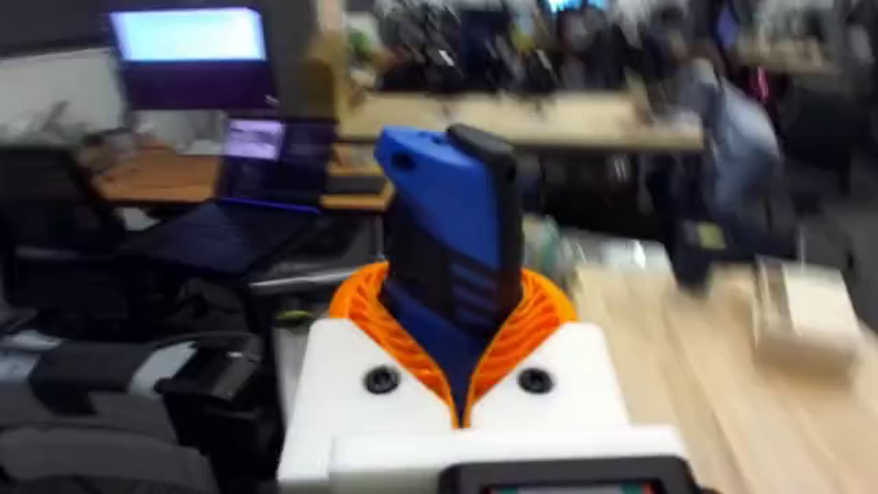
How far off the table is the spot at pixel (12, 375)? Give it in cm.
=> About 22.3cm.
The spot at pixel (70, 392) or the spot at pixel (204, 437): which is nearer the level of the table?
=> The spot at pixel (204, 437).
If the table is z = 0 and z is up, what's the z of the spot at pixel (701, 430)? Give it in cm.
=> About 0.0cm.
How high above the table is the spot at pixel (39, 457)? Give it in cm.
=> About 14.4cm.
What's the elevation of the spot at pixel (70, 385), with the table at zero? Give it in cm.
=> About 21.6cm.
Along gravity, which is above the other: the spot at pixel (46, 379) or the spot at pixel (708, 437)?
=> The spot at pixel (46, 379).
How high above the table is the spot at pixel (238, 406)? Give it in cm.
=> About 20.0cm.
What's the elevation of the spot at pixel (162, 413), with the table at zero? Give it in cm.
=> About 19.5cm.
